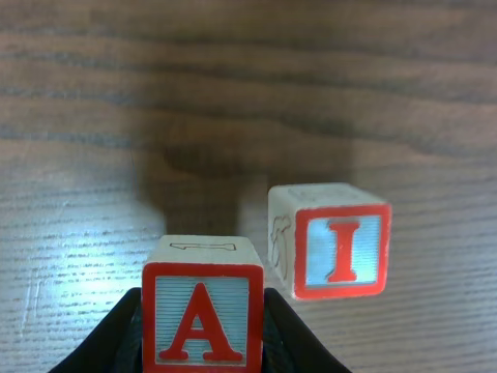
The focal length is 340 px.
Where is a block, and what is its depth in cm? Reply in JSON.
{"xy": [202, 275], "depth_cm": 8.6}
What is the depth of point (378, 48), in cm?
12.1
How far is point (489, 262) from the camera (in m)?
0.142
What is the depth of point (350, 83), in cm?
12.2
